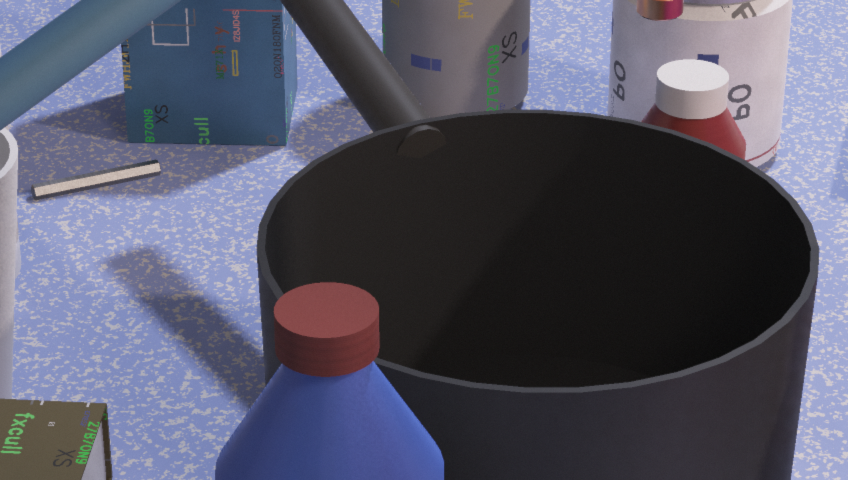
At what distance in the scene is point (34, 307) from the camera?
39.74 inches

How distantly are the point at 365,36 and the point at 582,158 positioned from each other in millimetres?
105

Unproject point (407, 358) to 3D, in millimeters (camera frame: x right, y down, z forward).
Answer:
(-7, 49, 957)

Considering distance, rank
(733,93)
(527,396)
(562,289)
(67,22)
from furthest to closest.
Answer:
(733,93), (562,289), (527,396), (67,22)

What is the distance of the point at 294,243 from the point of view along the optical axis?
2.880 ft

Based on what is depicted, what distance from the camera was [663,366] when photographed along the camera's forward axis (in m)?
0.950

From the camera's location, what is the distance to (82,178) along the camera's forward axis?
1.096 metres

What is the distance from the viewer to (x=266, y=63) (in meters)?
1.116

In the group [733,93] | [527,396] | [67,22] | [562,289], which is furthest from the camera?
[733,93]

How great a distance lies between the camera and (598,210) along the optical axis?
36.73 inches

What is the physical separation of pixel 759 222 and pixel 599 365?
11.5cm

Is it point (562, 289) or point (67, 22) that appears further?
point (562, 289)

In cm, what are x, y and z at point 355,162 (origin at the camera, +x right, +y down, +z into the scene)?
(-2.6, -3.0, 89.8)

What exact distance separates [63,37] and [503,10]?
2.456 ft

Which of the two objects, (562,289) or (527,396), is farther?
(562,289)

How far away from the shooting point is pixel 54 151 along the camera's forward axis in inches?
44.62

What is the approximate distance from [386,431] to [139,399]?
0.973ft

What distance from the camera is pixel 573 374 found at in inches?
37.72

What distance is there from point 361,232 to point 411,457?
9.74 inches

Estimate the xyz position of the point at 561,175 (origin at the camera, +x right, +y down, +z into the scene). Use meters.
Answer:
(0.055, -0.026, 0.929)

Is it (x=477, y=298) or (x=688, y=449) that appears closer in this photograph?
(x=688, y=449)

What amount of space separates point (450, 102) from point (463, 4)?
2.08 inches

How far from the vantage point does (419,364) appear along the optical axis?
96.2 cm
